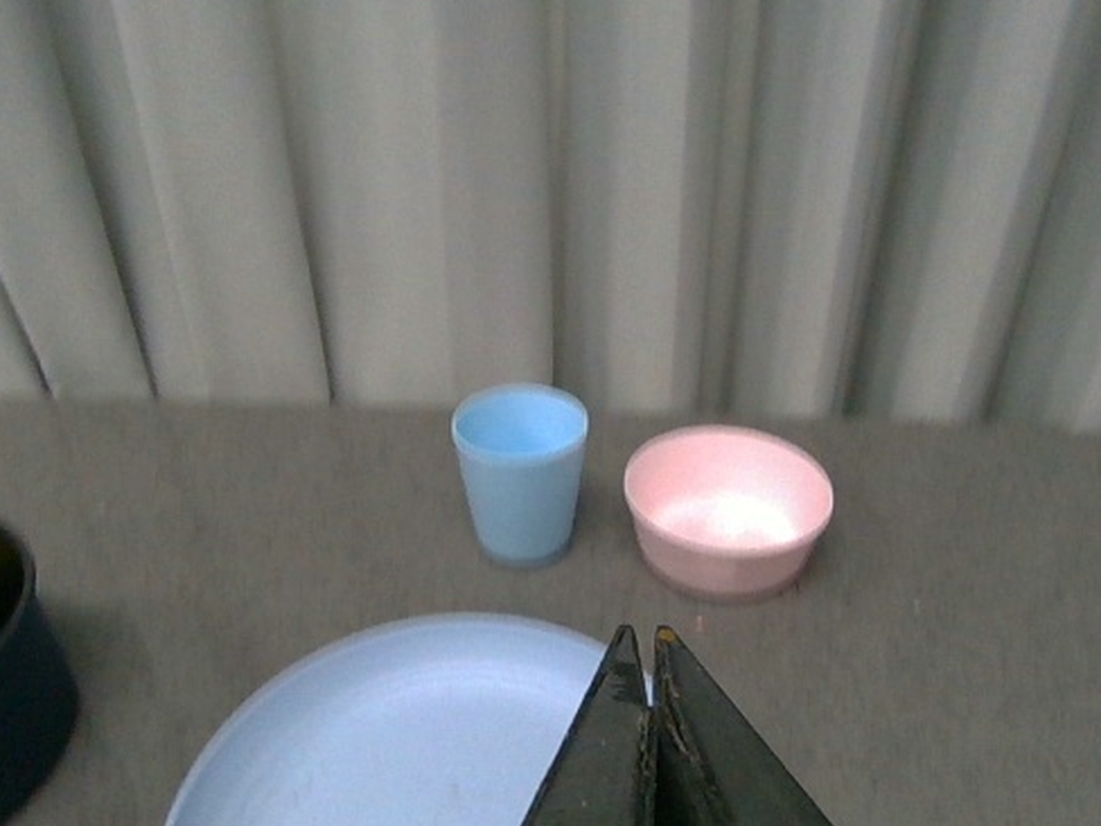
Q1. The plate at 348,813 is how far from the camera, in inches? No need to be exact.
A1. 15 inches

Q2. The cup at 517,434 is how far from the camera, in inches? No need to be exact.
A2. 22 inches

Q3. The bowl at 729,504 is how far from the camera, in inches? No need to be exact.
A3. 22 inches

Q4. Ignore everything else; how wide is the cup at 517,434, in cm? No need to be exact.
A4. 7 centimetres

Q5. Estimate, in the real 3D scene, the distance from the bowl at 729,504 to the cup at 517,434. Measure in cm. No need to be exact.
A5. 14 centimetres

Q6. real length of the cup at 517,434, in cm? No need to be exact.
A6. 11 centimetres

